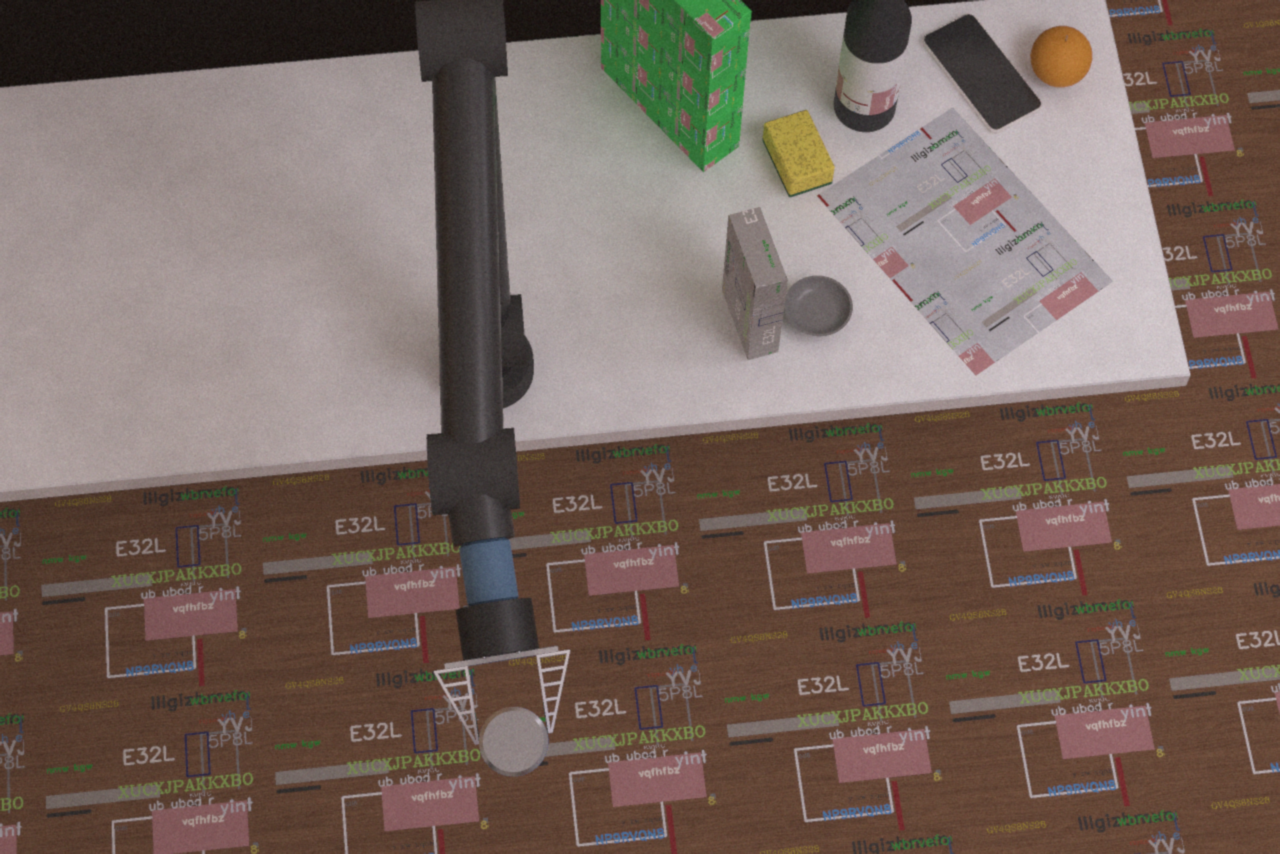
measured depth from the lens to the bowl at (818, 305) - 313 centimeters
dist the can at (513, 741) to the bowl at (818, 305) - 79 centimeters
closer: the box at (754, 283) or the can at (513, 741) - The can
